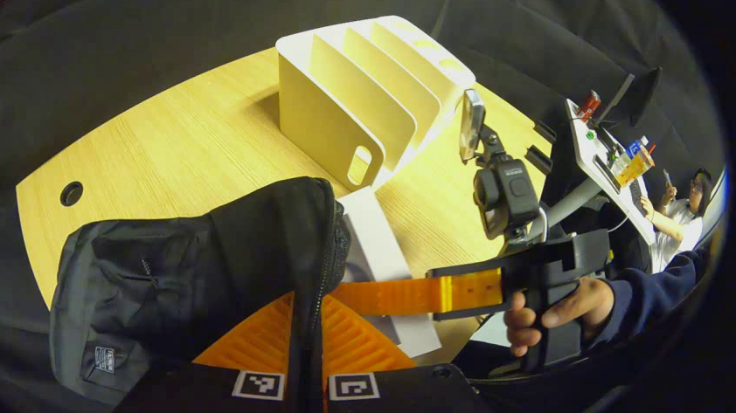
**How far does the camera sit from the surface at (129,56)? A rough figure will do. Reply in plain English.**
It's roughly 29 cm from the lens.

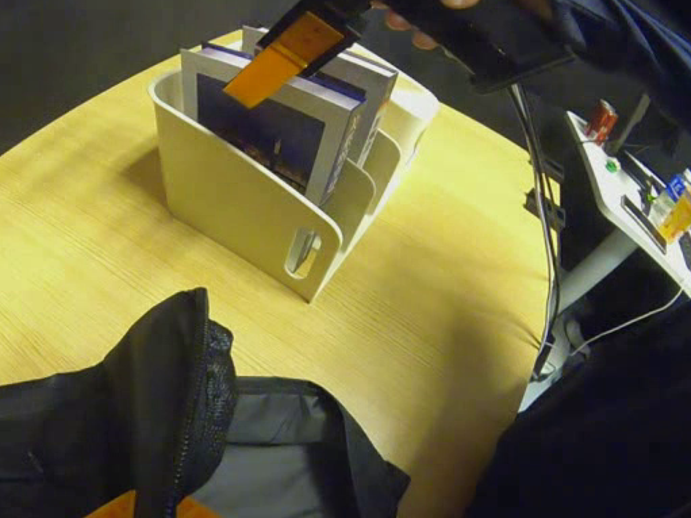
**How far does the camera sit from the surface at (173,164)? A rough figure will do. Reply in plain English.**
It's roughly 41 cm from the lens.

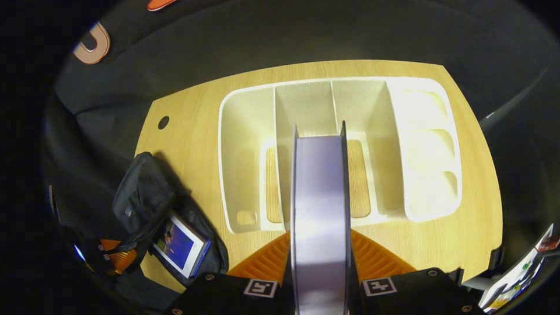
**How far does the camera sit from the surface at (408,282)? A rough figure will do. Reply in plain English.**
It's roughly 5 cm from the lens.

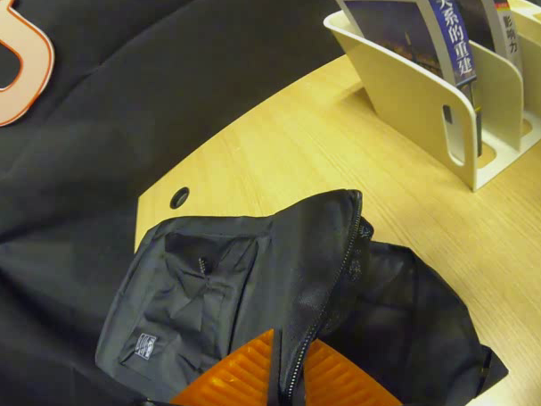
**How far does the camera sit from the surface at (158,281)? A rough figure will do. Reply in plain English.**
It's roughly 35 cm from the lens.

